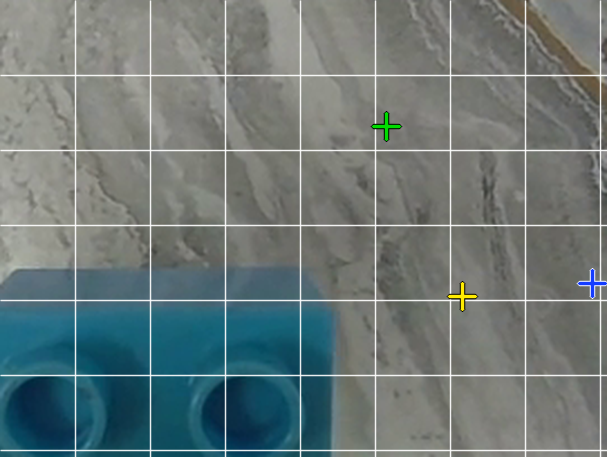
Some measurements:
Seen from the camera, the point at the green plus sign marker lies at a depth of 13.8 centimetres.
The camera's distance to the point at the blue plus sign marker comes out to 14.4 centimetres.
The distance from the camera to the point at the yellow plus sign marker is 14.2 centimetres.
